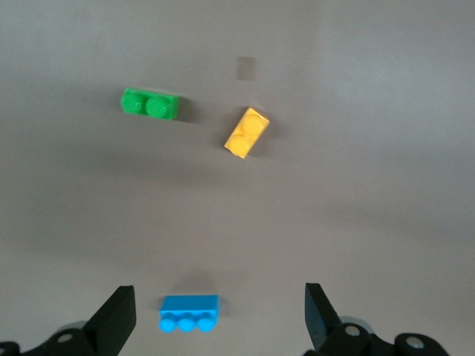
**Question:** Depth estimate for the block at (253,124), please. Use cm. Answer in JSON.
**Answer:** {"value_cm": 36.9}

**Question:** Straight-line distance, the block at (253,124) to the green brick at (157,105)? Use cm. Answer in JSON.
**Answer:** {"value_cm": 12.2}

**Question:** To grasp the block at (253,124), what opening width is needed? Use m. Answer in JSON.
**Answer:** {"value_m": 0.031}

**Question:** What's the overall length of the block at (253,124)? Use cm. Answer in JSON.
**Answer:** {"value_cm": 6.2}

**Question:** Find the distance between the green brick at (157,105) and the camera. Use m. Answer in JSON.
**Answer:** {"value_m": 0.358}

